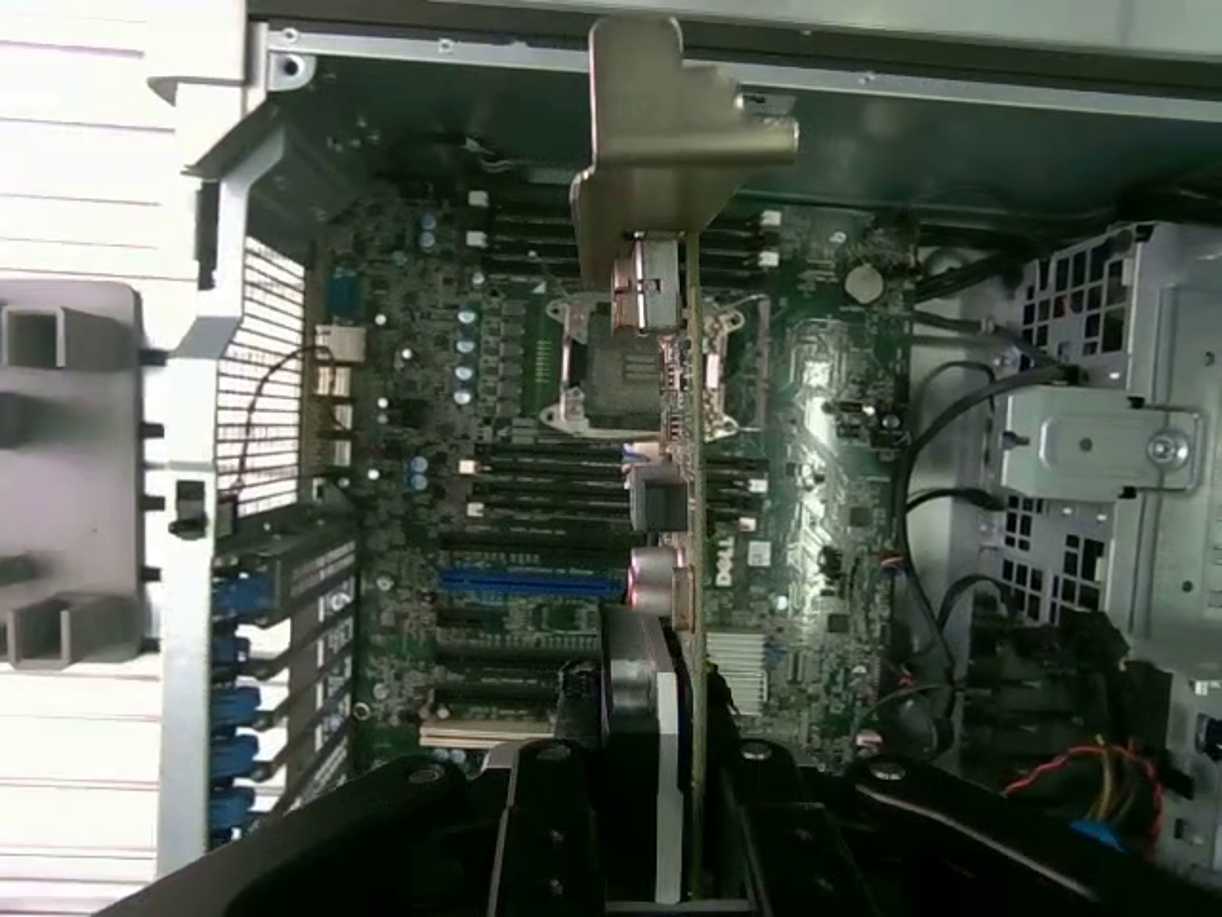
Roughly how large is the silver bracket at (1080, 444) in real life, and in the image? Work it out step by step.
Physical size ≈ 8.5 cm
Edge pixels: (1004, 440), (1197, 452)
Size in the image = √((1197 - 1004)² + (452 - 440)²) = 193 px
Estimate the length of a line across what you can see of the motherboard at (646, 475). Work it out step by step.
Physical size ≈ 29.3 cm
Edge pixels: (335, 477), (891, 475)
Size in the image = √((891 - 335)² + (477 - 475)²) = 556 px
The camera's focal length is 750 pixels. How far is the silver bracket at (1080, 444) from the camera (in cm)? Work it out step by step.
Depth = focal length × physical size / size in the image = 750 × 8.5 / 193 = 33.0 cm
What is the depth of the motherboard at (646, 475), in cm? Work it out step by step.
Depth = focal length × physical size / size in the image = 750 × 29.3 / 556 = 39.5 cm
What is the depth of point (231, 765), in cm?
27.6
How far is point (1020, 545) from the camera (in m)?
0.40
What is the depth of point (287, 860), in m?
0.08
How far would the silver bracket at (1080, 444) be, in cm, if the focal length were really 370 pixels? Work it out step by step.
Depth = focal length × physical size / size in the image = 370 × 8.5 / 193 = 16.3 cm
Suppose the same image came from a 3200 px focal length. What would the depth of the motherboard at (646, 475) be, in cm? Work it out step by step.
Depth = focal length × physical size / size in the image = 3200 × 29.3 / 556 = 168.6 cm
